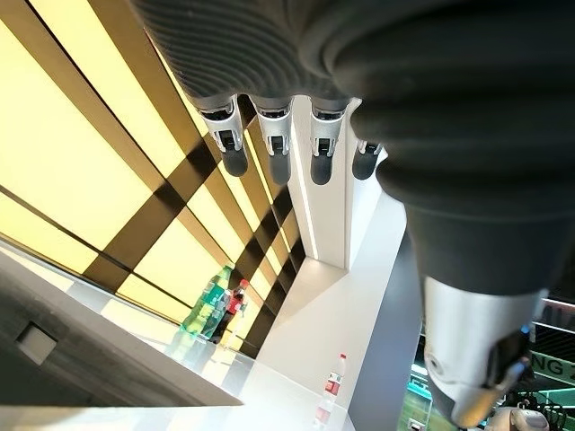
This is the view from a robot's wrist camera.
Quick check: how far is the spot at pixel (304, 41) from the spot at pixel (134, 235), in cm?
83.4 centimeters
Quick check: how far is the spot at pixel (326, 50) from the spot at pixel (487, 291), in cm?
7.0 centimeters
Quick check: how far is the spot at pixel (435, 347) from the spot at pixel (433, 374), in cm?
2.0 centimeters
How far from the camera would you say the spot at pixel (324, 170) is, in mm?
186 millimeters
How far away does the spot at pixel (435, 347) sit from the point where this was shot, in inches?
3.9 inches
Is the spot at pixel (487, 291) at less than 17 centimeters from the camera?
yes
